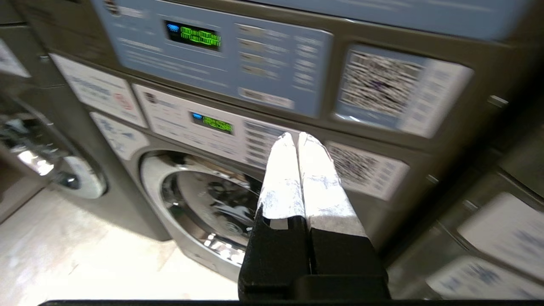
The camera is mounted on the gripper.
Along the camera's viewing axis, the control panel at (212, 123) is 0.416 meters out.
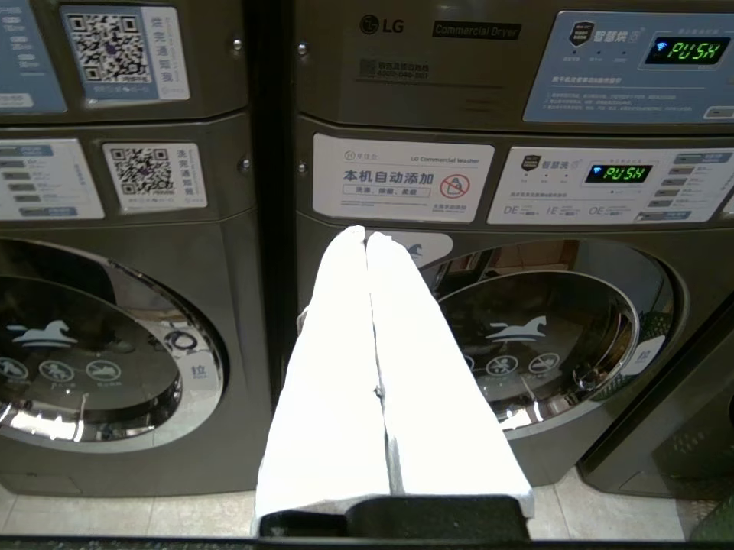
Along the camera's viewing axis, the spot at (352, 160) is 0.547 meters out.
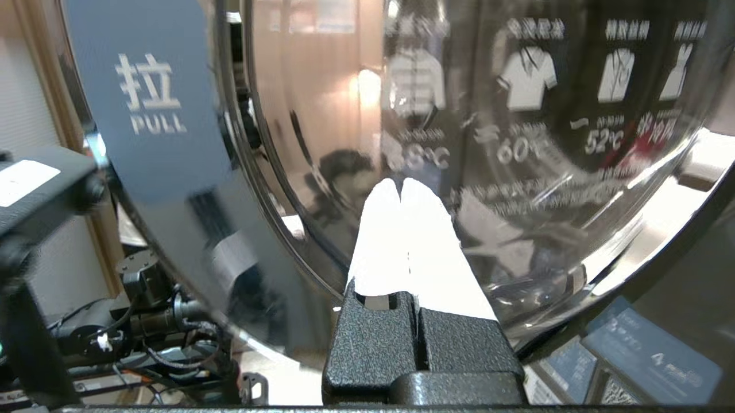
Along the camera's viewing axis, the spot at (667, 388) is 0.448 meters out.
